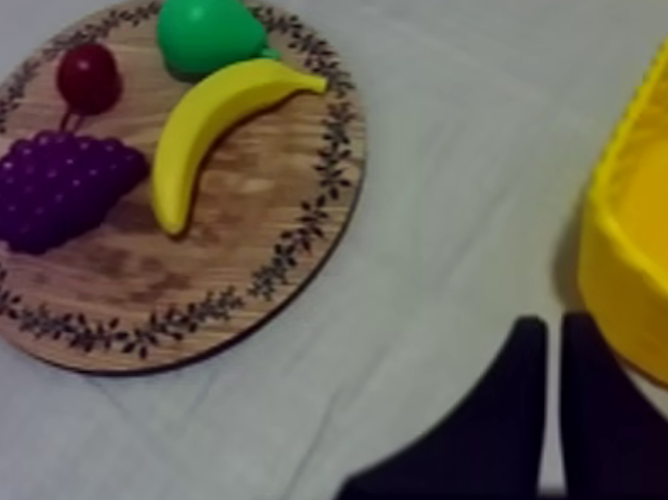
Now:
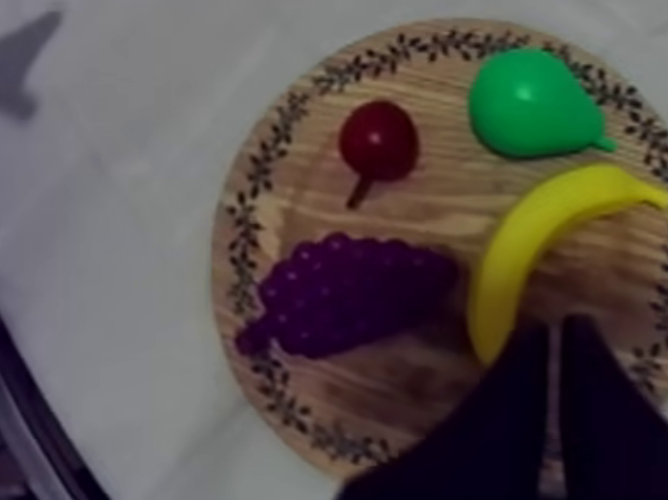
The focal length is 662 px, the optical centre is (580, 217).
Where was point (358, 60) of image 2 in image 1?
[79, 33]
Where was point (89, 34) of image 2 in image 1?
out of view
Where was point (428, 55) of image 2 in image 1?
[132, 22]
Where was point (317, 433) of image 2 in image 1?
[26, 317]
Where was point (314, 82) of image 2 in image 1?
[44, 52]
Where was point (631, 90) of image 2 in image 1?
[293, 18]
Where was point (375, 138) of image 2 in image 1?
[84, 65]
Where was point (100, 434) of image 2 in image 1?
out of view
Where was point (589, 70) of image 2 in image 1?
[259, 10]
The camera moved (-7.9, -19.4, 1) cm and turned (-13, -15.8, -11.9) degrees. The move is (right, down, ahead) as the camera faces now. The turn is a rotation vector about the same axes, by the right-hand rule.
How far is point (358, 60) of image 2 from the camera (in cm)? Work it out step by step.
In image 1: (79, 33)
Lens distortion: too large to triangulate
Estimated depth ≈ 40.8 cm
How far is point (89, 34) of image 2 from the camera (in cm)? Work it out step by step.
In image 1: out of view, so can't triangulate
Estimated depth ≈ 39.6 cm
